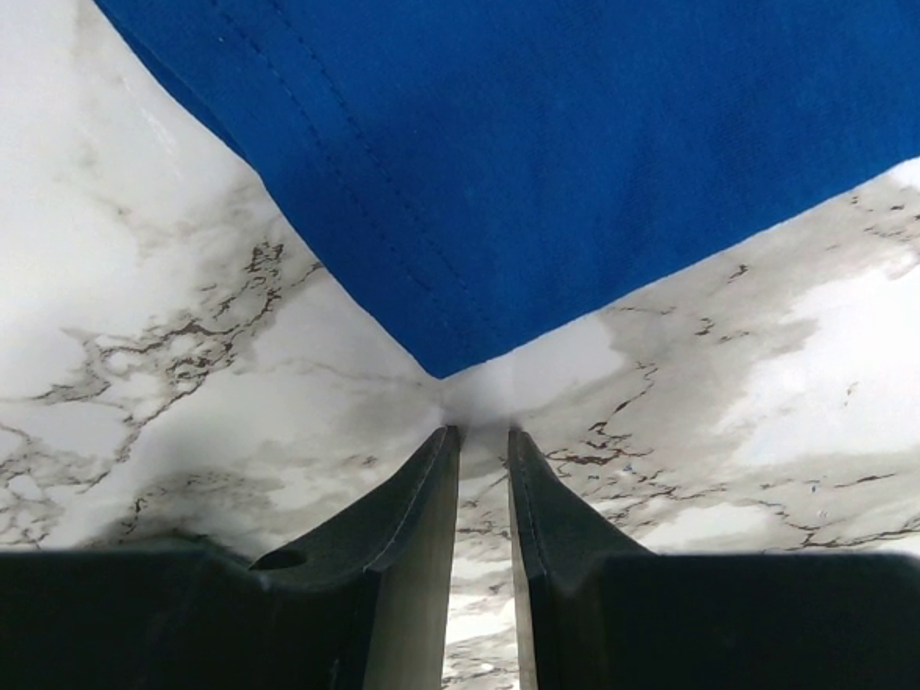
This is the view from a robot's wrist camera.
Where is the blue cloth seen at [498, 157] left-right relative to the gripper fingers, and how far? 0.5cm right.
What is the projected distance from the fingertips to the blue cloth along the approach direction? 1.5cm.
